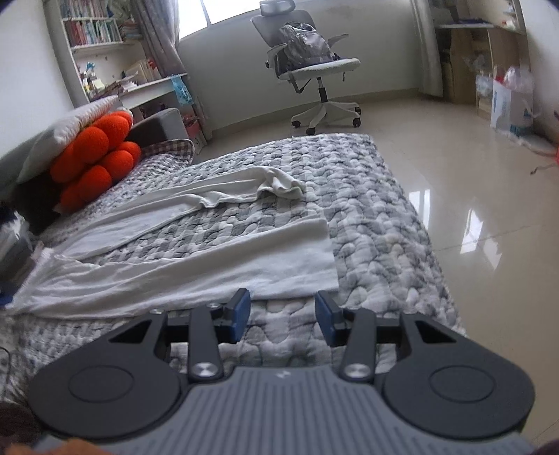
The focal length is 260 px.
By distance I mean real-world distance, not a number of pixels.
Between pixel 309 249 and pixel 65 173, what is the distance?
0.898 m

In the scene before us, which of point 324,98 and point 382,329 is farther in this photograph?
point 324,98

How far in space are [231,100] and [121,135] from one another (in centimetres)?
170.1

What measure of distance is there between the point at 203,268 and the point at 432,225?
792mm

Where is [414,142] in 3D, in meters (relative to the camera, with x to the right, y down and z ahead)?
(0.757, -0.509, 1.268)

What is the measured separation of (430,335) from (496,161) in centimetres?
139.5

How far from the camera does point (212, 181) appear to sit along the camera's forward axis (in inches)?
15.50

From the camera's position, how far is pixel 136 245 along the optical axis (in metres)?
0.338

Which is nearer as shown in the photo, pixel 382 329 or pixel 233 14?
pixel 382 329

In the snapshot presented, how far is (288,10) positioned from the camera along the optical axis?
1.498 m

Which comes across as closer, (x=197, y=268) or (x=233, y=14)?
(x=197, y=268)

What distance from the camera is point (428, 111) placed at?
1621 mm

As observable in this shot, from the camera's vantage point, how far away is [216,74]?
203.1 cm

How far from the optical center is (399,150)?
1.237 meters

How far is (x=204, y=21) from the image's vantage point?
1.740 metres

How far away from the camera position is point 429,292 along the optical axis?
0.187 metres

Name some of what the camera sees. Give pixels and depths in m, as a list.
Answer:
- grey quilt [377,245]: 0.219 m

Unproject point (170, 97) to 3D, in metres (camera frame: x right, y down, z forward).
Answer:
(-0.926, -1.134, 1.837)
